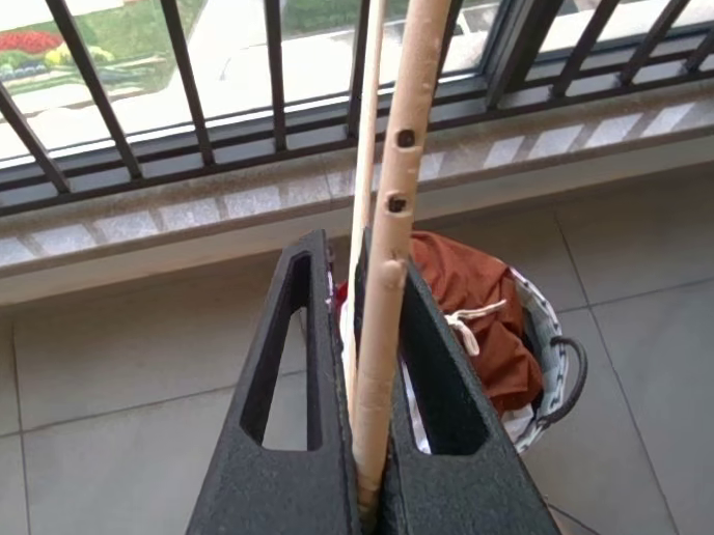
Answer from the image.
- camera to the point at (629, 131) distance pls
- Roughly 131.0 centimeters.
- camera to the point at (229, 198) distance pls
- Roughly 120.2 centimeters.
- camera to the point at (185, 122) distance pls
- Roughly 110.2 centimeters.
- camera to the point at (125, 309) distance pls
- Roughly 137.5 centimeters.
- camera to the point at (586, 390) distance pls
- Roughly 141.3 centimeters.
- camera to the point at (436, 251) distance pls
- Roughly 100.7 centimeters.
